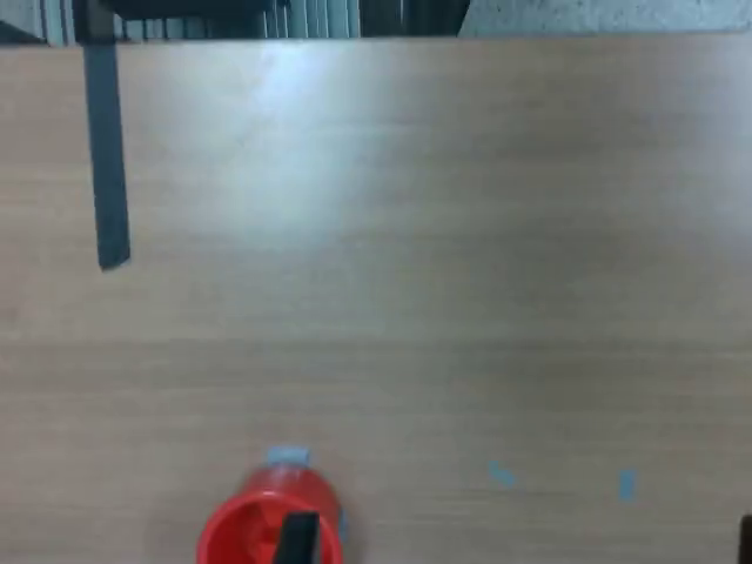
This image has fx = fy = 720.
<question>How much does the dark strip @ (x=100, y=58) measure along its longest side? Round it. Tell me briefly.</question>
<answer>Somewhere around 6 in.</answer>
